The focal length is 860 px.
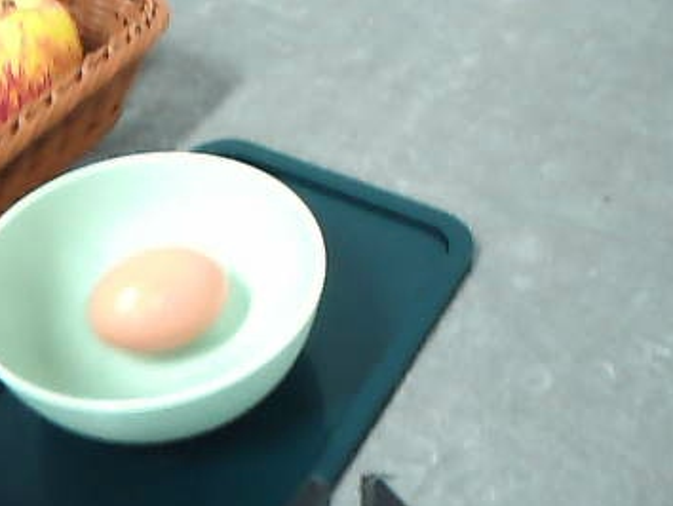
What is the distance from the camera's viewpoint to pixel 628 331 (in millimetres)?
381

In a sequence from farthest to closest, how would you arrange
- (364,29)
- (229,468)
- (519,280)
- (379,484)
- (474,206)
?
(364,29) > (474,206) > (519,280) > (229,468) > (379,484)

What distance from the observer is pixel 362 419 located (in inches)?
13.49

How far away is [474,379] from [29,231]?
194mm

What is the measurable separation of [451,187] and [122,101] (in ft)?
0.604

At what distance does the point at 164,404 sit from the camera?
0.916 ft

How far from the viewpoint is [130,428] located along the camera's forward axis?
0.941 ft

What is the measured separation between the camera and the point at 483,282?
40.3 cm

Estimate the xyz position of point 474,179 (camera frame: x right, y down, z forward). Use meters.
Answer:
(0.073, -0.039, 0.456)

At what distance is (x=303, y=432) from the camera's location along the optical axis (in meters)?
0.342

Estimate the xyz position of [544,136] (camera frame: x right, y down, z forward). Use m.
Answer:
(0.116, -0.065, 0.481)

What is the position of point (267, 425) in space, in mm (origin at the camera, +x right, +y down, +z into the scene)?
(-28, 70, 344)

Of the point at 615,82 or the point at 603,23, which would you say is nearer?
the point at 615,82

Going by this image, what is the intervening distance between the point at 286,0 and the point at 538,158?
0.219m

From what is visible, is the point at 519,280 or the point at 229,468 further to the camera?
the point at 519,280

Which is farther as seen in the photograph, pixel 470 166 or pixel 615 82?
pixel 615 82

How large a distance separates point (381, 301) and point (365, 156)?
107mm

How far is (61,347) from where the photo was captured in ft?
1.141

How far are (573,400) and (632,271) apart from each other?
0.086m

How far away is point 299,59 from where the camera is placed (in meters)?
0.536

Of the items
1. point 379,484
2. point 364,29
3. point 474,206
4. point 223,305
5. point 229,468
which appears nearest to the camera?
point 379,484

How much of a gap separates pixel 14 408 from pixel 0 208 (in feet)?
0.379

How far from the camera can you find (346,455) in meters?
0.331
